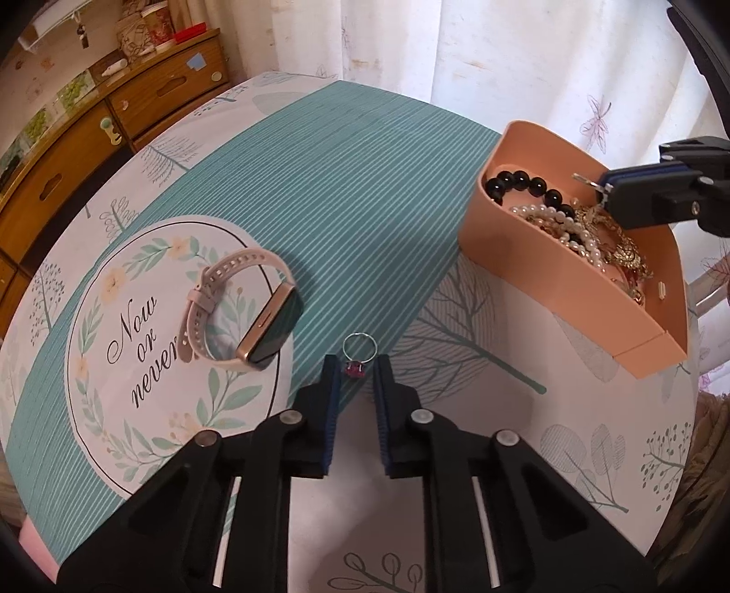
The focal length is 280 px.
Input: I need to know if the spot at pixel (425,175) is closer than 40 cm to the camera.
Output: yes
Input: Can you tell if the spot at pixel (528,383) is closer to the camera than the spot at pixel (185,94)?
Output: yes
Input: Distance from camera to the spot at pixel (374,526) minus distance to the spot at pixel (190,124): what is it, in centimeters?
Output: -16.2
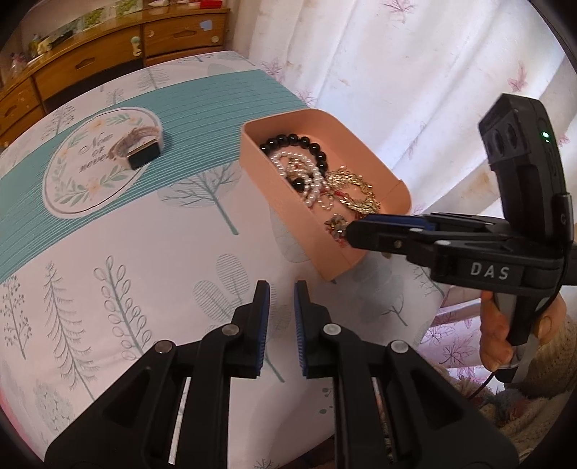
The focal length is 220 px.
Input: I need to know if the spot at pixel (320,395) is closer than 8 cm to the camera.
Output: no
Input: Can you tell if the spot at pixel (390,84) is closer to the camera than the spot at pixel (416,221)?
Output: no
